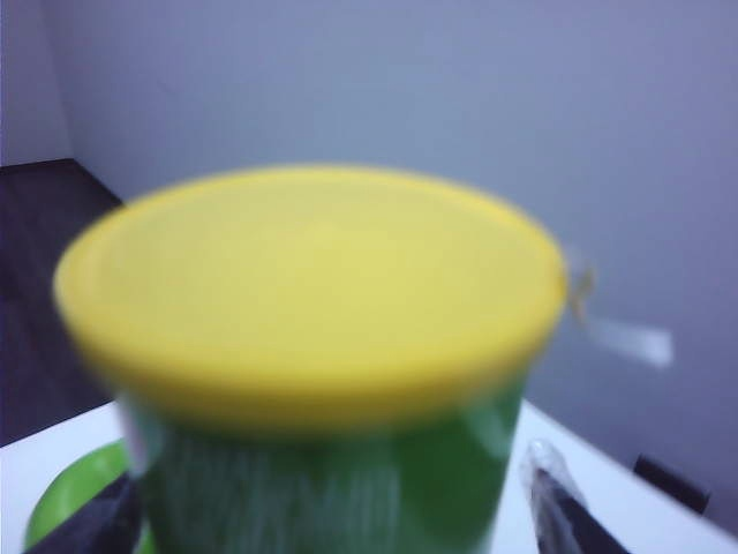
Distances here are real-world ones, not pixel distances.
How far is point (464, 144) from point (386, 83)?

18.4cm.

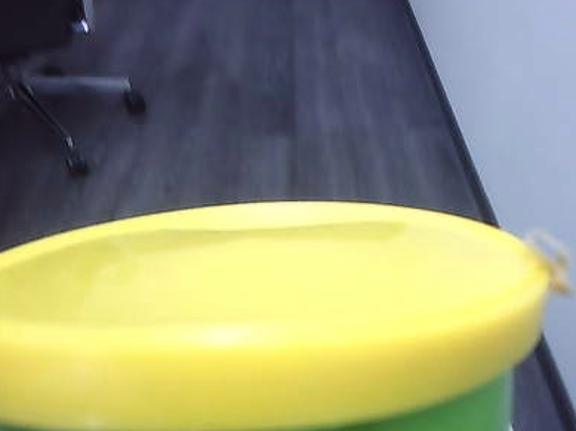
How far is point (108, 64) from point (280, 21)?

74.8cm.

